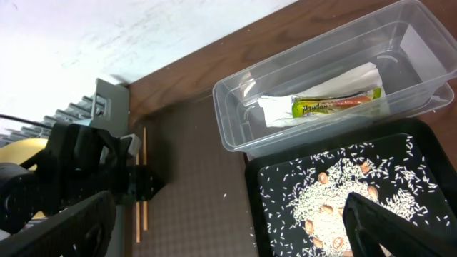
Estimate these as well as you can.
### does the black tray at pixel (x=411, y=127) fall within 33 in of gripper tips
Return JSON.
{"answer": true}

